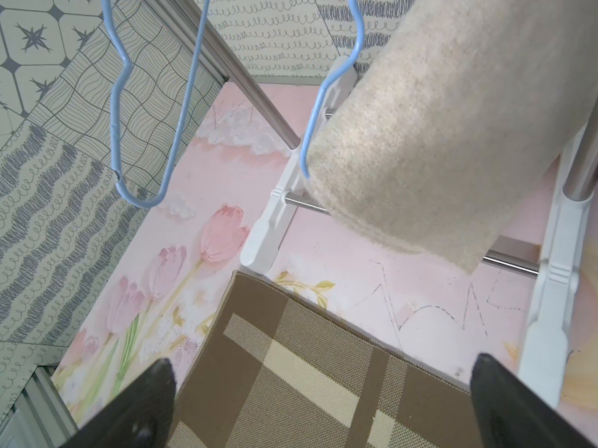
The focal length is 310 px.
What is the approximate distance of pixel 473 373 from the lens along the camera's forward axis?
0.313 feet

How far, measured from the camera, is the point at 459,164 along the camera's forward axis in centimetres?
18.6

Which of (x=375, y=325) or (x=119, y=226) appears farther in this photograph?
(x=119, y=226)

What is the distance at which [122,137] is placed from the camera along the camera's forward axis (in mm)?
705

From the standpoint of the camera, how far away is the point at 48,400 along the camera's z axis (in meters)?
0.651

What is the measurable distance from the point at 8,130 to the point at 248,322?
20.43 inches

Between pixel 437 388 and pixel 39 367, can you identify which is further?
pixel 39 367

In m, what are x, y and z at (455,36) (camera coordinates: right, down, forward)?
(0.076, -0.085, 0.141)

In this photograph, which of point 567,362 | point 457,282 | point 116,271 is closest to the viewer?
point 567,362

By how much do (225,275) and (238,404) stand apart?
18.5cm

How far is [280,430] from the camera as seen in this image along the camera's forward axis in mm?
407

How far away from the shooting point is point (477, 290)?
358 mm

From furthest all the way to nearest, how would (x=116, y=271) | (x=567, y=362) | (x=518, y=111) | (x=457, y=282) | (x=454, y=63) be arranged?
(x=116, y=271), (x=457, y=282), (x=567, y=362), (x=518, y=111), (x=454, y=63)

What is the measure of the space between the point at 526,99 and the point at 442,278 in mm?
246

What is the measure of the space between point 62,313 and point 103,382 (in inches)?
8.34

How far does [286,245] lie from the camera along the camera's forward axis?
0.515m

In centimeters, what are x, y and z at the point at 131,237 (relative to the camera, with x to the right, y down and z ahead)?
(-39.7, 2.7, 78.7)

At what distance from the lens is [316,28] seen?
53.1cm

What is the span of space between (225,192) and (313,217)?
8.46 inches

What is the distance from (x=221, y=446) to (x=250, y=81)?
1.451 ft

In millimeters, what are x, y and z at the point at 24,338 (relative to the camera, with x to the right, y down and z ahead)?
(-538, 207, 677)

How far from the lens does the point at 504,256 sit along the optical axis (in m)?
0.323

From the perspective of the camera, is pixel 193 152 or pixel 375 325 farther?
pixel 193 152
